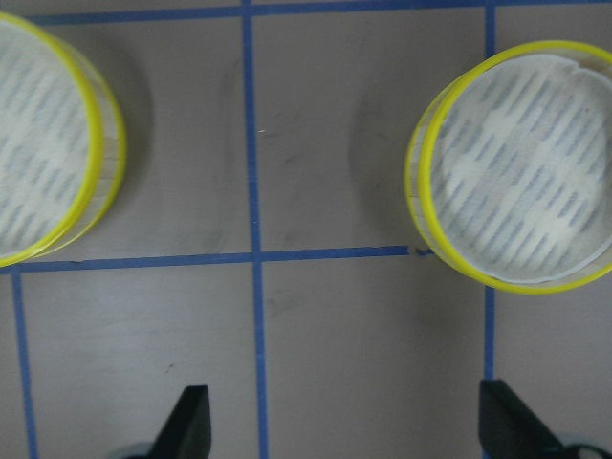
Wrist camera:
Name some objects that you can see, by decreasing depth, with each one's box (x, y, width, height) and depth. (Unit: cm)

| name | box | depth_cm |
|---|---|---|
| round yellow-rimmed container | [404, 41, 208, 254] | 41.9 |
| round yellow-rimmed container | [0, 12, 126, 254] | 40.7 |

